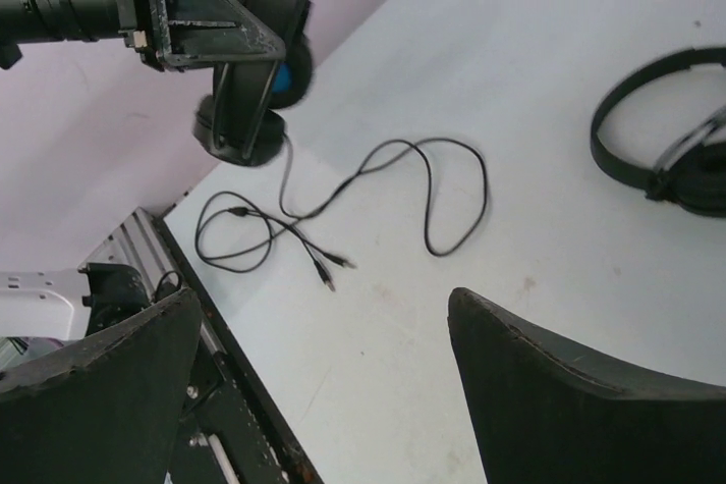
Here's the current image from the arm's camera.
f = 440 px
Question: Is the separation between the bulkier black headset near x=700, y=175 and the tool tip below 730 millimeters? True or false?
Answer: True

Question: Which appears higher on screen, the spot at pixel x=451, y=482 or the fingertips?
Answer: The fingertips

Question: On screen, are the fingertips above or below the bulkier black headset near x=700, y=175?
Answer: Below

